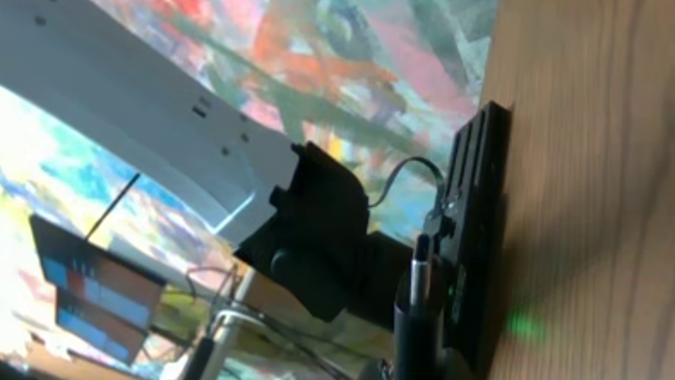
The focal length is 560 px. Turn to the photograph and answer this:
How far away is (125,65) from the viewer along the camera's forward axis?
31.0 cm

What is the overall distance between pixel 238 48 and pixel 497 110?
0.694 m

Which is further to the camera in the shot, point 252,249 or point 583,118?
point 583,118

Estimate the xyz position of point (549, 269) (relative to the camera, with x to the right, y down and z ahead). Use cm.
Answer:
(13.2, 5.0, 33.3)

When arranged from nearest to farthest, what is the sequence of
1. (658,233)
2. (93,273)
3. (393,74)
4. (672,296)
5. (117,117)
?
(672,296), (658,233), (117,117), (393,74), (93,273)

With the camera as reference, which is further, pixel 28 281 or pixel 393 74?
pixel 28 281

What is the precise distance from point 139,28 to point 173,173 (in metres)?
0.898

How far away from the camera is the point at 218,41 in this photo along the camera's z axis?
3.557ft

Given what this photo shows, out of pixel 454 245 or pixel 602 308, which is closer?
pixel 602 308

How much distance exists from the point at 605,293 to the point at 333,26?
0.781 m

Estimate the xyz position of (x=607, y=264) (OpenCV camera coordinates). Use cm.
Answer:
(14.7, 4.0, 28.7)

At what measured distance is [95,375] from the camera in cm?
372.3

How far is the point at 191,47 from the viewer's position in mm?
1118

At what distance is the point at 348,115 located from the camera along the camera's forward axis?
1.129m

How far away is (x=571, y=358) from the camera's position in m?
0.279

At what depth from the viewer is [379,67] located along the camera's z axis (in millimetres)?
1006

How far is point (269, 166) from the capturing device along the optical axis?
0.340m

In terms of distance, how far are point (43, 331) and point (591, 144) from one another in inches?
138.29

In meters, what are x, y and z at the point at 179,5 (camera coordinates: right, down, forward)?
(-0.283, -0.334, 1.046)

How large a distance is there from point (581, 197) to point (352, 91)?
0.773m

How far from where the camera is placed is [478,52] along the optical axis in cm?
91.0

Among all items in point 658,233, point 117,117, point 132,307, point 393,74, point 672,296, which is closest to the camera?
point 672,296

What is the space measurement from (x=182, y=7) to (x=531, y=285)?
899 mm
